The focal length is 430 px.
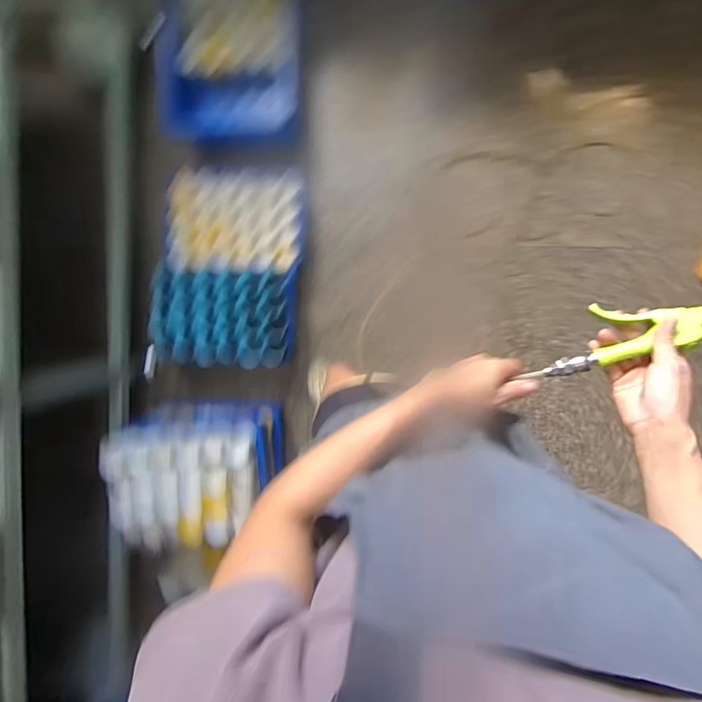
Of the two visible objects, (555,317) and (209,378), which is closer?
(555,317)

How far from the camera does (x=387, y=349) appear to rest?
1.286m

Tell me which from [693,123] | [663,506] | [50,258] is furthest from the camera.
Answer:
[693,123]

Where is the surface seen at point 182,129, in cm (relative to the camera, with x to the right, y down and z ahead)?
(-47.9, -63.0, 122.2)

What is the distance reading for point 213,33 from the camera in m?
1.189

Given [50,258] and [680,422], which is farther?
[50,258]

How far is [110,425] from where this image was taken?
1.209 metres

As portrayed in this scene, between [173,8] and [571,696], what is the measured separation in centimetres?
164.7

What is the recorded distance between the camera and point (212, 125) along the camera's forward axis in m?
1.230

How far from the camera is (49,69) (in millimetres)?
1143

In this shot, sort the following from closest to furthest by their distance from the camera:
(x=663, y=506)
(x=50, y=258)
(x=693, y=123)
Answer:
(x=663, y=506)
(x=50, y=258)
(x=693, y=123)

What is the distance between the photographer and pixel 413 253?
128.4 cm

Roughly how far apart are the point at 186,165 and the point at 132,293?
0.404 metres

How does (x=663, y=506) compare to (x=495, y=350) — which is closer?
(x=663, y=506)

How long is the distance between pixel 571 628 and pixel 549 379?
3.815 feet

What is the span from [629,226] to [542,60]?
0.592 m

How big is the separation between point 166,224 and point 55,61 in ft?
1.633

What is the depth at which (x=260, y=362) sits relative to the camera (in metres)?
1.198

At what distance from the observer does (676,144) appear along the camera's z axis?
118.9cm

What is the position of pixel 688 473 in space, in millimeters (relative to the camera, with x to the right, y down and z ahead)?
(322, 117, 409)

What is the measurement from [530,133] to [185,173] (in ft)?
3.266

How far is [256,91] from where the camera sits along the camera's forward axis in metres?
1.224

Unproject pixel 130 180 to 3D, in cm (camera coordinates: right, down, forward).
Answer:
(-62.2, -48.1, 121.4)
